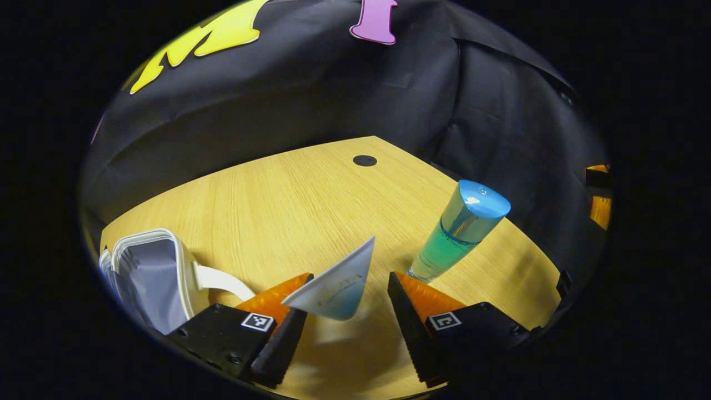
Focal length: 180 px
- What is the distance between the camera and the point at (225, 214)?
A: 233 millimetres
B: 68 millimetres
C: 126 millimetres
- A
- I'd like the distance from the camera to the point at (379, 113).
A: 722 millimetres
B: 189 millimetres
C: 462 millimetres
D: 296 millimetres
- C
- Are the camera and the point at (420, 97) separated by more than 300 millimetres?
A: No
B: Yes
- B
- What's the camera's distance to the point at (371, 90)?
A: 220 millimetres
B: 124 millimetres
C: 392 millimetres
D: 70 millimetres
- C
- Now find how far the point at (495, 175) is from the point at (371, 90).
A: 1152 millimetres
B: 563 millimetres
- B
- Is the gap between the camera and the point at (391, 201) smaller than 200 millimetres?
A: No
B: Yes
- A
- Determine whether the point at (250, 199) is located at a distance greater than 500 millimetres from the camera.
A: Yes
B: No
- B
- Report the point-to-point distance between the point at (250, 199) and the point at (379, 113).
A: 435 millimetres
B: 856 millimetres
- A
